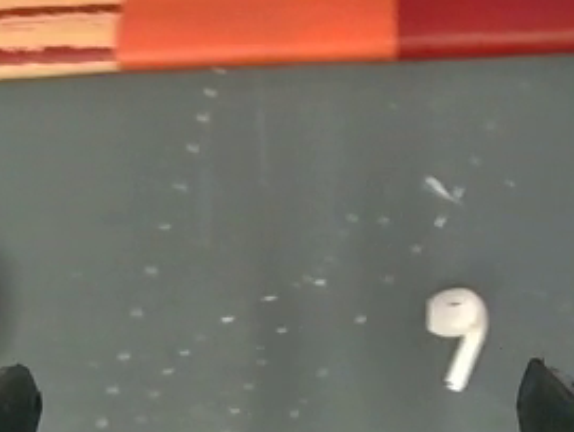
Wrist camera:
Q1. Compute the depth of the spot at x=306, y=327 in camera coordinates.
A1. Roughly 10.6 inches.

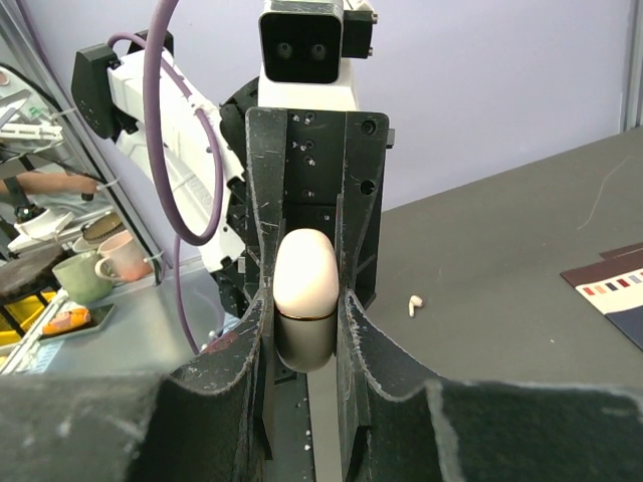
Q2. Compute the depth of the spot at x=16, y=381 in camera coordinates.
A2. Roughly 1.3 inches.

